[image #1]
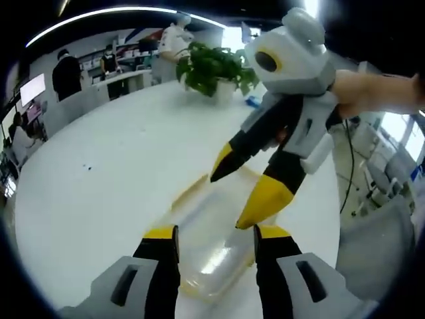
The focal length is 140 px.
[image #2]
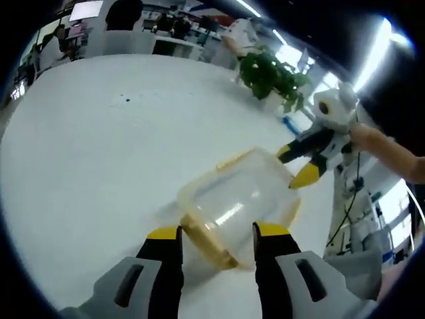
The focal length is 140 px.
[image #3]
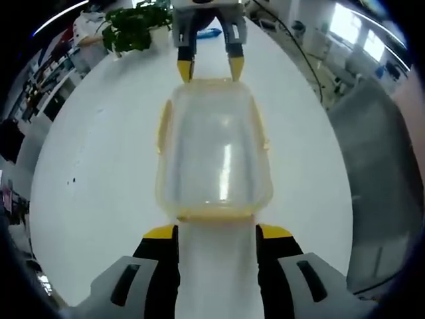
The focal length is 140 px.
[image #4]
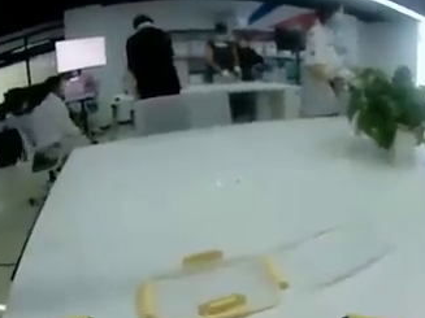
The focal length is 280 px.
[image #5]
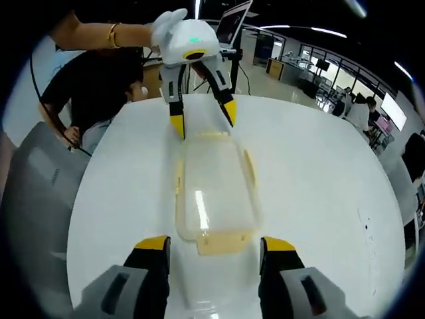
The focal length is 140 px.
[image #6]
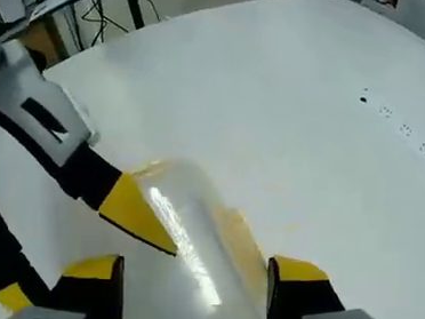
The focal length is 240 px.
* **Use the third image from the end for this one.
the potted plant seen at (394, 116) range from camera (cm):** 70.6
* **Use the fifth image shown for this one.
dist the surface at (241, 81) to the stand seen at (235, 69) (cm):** 289.0
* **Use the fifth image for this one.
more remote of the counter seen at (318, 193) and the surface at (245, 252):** counter seen at (318, 193)
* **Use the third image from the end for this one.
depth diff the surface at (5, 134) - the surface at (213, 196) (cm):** 258.3
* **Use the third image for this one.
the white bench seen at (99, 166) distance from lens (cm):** 21.6
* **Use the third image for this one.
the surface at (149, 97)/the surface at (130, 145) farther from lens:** surface at (149, 97)
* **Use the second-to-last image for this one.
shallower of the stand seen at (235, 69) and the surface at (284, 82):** stand seen at (235, 69)
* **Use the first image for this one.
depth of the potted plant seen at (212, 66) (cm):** 44.5
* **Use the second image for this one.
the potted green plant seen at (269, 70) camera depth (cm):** 45.9
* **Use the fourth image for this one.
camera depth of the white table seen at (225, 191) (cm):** 65.1
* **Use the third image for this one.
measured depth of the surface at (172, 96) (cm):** 27.9
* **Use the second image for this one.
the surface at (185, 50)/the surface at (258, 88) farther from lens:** surface at (185, 50)
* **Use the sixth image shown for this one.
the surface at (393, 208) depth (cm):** 20.4
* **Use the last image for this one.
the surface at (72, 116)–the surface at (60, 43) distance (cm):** 207.8
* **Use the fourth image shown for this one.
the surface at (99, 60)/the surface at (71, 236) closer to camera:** surface at (71, 236)
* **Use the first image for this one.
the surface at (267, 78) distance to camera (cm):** 11.5
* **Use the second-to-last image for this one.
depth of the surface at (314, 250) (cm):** 13.7
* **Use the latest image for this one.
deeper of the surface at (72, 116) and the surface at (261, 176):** surface at (261, 176)
